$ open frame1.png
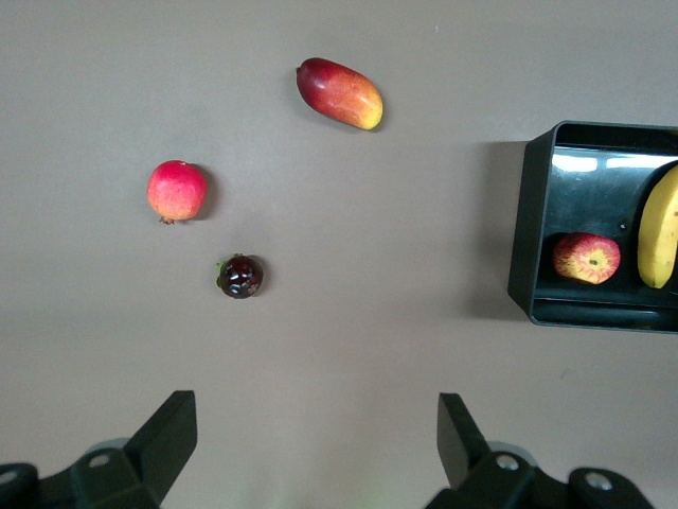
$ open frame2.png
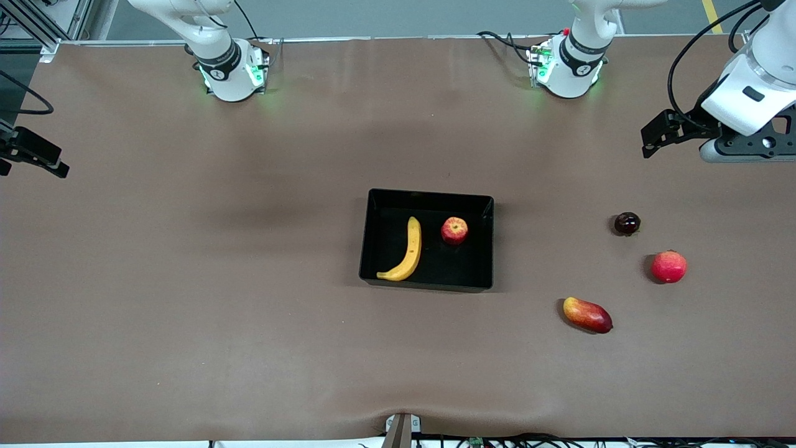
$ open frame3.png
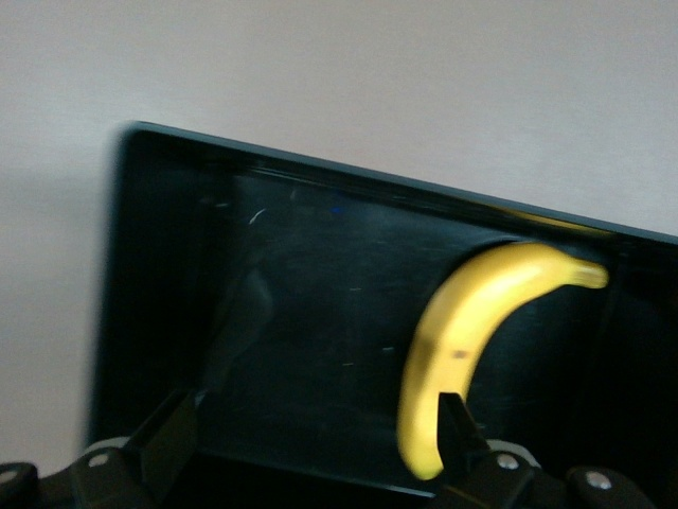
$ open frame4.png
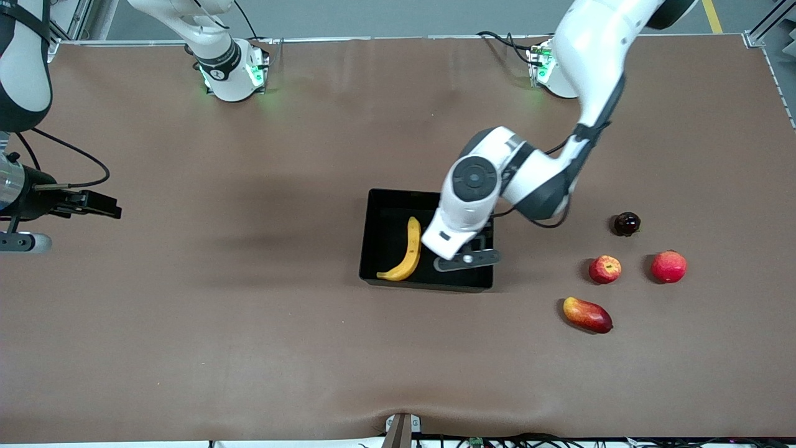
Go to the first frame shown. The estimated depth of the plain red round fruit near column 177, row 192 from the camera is 528mm.
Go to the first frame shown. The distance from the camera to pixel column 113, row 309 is 626mm.
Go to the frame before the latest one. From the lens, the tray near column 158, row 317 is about 255mm away.
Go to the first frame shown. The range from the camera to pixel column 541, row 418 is 629mm.
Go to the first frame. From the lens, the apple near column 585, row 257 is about 522mm away.
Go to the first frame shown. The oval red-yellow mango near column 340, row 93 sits 508mm from the camera.
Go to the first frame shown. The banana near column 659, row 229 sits 541mm from the camera.
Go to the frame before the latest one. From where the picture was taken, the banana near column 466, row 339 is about 256mm away.
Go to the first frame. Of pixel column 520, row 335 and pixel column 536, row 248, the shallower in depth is pixel column 536, row 248.
